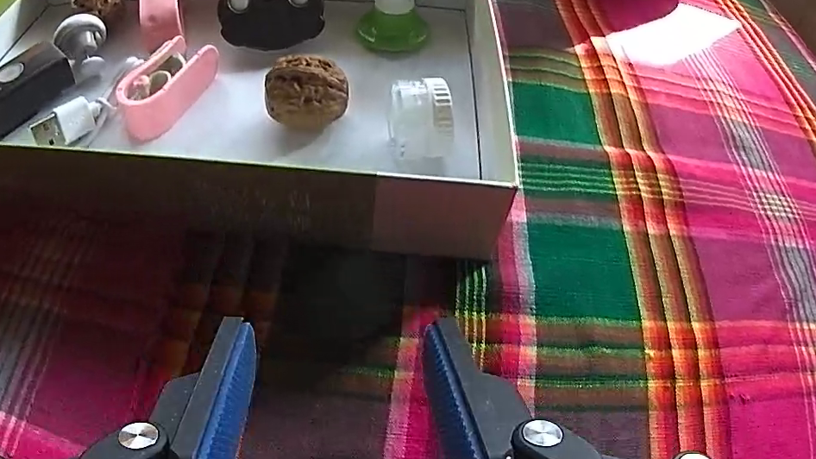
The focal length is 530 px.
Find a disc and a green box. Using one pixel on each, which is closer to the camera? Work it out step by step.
Disc: at (269, 9), depth ~ 21.9 cm
Green box: at (199, 187), depth ~ 14.6 cm
Depths: 14.6 < 21.9
Closer: green box
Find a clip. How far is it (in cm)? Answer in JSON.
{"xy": [160, 5], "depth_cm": 21.6}
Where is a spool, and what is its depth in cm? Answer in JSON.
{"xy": [395, 1], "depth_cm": 20.7}
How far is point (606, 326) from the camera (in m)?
0.143
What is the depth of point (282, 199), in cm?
14.5
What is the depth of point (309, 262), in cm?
16.0
